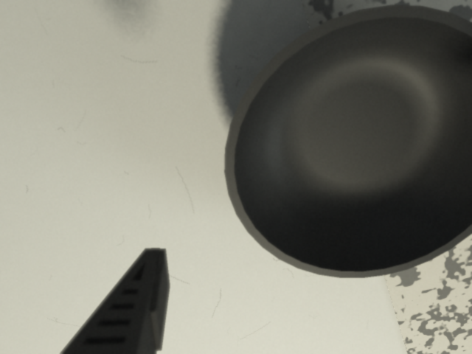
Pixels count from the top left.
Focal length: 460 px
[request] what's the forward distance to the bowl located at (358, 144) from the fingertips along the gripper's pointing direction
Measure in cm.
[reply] 5 centimetres.
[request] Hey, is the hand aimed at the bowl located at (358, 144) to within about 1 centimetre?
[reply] Nope.
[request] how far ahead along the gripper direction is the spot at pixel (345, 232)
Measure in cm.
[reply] 4 centimetres.
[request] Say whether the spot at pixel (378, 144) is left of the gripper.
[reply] Nope.
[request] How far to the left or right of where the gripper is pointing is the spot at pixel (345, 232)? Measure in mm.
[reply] Right by 18 millimetres.
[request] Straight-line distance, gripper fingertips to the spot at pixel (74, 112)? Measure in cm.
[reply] 10 centimetres.
